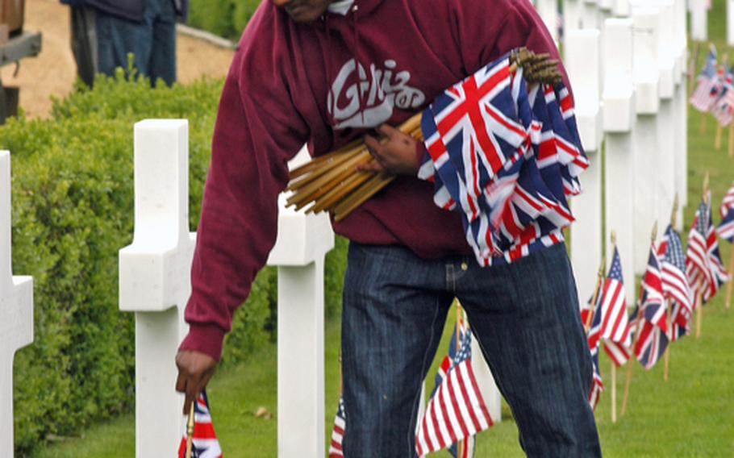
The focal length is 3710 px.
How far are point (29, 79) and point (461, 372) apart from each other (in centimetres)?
2208

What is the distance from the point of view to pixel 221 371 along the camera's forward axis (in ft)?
51.3

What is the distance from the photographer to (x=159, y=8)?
2309cm

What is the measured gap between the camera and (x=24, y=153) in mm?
14211

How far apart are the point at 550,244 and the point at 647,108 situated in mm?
10289

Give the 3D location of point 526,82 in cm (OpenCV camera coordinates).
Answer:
(36, -33, 841)

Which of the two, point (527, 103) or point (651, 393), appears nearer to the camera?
point (527, 103)

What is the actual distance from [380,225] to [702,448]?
486 cm

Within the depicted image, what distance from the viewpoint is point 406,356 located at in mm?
8812

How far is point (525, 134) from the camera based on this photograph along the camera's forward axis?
27.6 feet

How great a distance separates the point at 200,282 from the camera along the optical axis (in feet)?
27.8

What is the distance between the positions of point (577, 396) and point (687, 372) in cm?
750

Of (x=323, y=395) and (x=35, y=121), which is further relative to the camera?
(x=35, y=121)

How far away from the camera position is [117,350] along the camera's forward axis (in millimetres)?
13391

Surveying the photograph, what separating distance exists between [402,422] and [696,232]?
894 cm

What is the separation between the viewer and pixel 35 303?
1202 centimetres

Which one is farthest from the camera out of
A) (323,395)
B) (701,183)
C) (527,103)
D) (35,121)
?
(701,183)

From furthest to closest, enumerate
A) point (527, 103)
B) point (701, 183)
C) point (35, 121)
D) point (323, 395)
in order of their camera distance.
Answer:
point (701, 183), point (35, 121), point (323, 395), point (527, 103)

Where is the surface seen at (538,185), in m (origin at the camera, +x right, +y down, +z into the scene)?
(0.40, -0.10, 8.58)

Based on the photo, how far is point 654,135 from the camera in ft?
65.4

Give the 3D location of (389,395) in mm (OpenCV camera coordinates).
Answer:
(52, 394, 8773)

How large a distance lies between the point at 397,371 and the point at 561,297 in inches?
17.0
